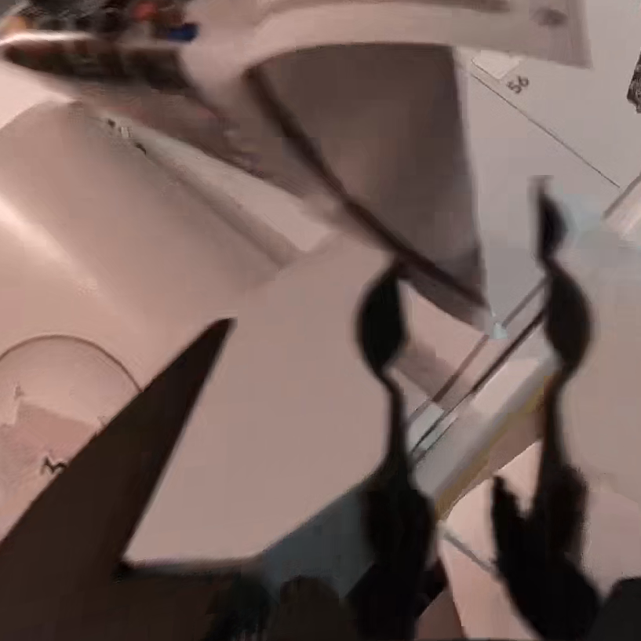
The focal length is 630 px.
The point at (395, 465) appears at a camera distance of 2.9in.
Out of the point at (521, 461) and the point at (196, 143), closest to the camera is the point at (196, 143).
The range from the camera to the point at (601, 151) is 9.2in.
